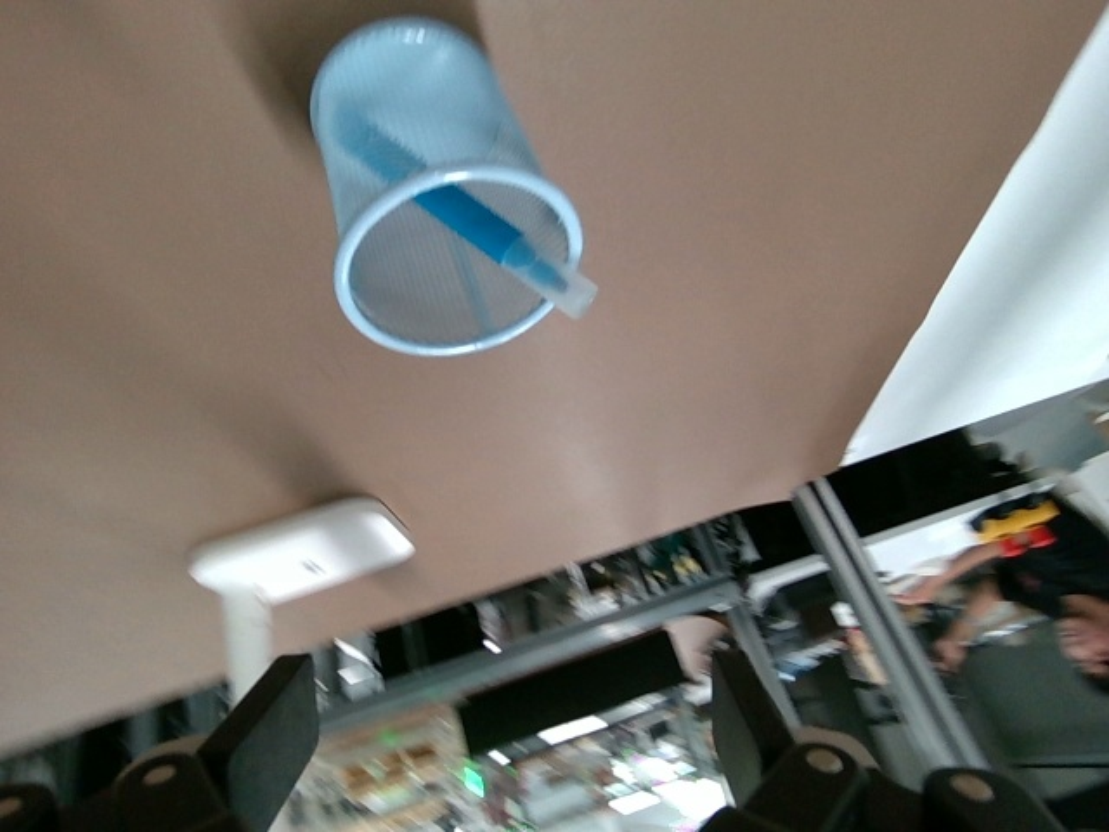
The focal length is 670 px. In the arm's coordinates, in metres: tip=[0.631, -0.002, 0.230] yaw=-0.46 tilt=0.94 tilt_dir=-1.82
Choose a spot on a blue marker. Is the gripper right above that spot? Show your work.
Blue marker: at (454, 212)
Spot straight below the gripper: (368, 113)
Gap right in the picture ≈ 0.022 m
Gap up in the picture ≈ -0.001 m
Picture right, in the arm's axes = (cos(yaw), sin(yaw)) = (cos(-0.46), sin(-0.46)) = (0.896, -0.444)
Picture up, in the arm's axes = (-sin(yaw), cos(yaw)) = (0.444, 0.896)
Move = gap right × picture right + gap up × picture up = 0.022 × (0.896, -0.444) + (-0.001) × (0.444, 0.896) = (0.019, -0.011) m
New position = tip + move = (0.631, -0.002) + (0.019, -0.011) = (0.650, -0.013) m
Distance to move = √(0.019² + (-0.011)²) = 0.022 m
Lined up (within 0.02 m)? 0.022 ≥ 0.02, so no
